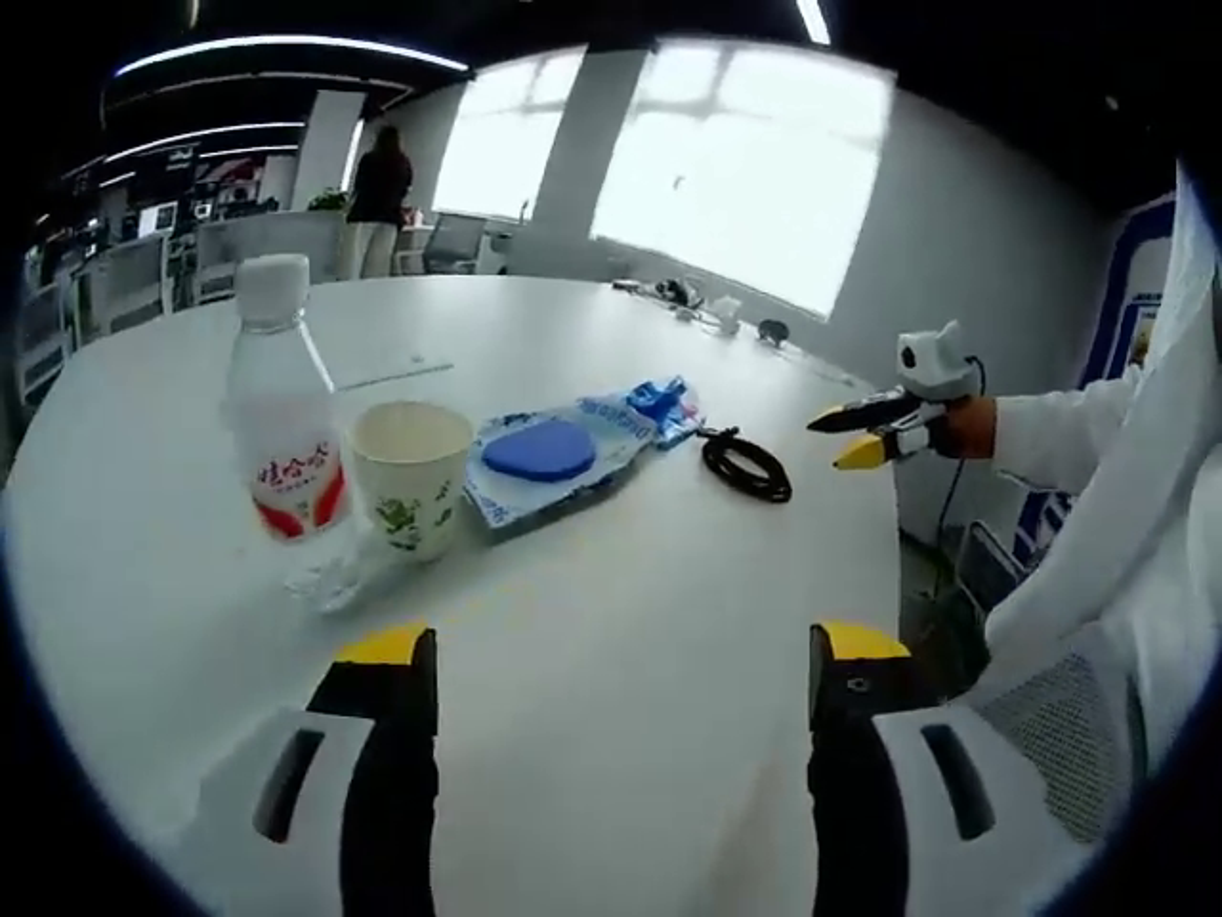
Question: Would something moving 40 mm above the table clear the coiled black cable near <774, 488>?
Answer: Yes

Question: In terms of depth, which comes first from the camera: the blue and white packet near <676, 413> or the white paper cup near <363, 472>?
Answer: white paper cup

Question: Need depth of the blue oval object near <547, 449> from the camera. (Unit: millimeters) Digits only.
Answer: 341

